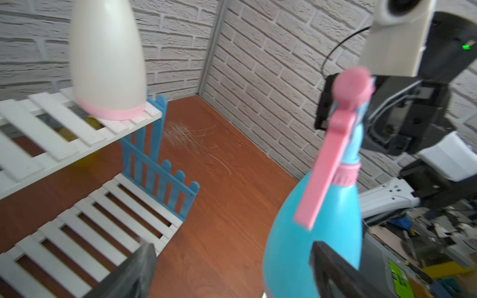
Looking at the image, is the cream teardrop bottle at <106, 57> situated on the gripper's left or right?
Left.

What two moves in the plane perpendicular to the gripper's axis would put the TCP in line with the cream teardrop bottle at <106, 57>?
Left by 0.138 m, then up by 0.094 m.

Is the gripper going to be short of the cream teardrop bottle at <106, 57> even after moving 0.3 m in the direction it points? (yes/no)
No.

